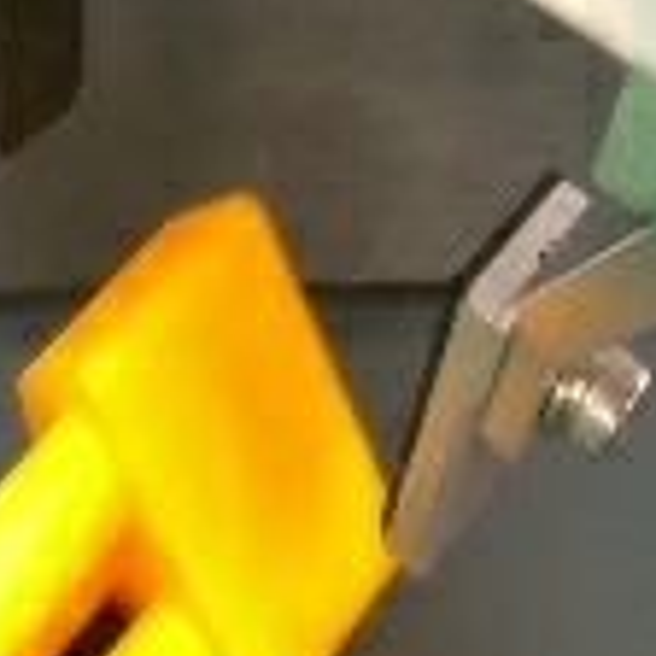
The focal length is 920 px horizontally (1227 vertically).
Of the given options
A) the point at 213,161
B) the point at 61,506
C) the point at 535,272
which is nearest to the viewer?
the point at 535,272

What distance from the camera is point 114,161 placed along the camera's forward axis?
0.23m

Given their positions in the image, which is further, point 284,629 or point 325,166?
point 325,166

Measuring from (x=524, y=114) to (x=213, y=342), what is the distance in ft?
0.38

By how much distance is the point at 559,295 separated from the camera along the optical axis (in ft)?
0.36

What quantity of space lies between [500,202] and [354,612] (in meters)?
0.10

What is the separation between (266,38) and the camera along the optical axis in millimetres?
230

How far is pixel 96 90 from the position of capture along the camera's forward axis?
22.4 cm

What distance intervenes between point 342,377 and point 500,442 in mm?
114

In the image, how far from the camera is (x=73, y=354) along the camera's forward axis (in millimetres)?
149

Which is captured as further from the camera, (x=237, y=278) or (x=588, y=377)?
(x=237, y=278)

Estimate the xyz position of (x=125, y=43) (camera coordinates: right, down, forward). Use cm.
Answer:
(-4.9, -5.2, 22.4)

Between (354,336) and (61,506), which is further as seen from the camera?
(354,336)

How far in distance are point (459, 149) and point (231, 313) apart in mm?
101

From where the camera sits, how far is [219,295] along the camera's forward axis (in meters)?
0.16

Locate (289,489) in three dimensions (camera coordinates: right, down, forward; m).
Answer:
(-0.007, 0.021, 0.163)

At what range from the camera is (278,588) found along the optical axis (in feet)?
0.53

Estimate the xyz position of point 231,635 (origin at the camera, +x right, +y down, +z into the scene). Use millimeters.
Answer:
(-16, 40, 155)

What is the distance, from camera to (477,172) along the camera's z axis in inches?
9.56

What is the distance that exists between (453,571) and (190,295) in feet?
0.29

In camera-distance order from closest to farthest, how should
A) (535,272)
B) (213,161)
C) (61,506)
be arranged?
(535,272) → (61,506) → (213,161)

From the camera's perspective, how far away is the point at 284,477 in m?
0.16

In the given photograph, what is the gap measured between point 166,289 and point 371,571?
0.185 feet
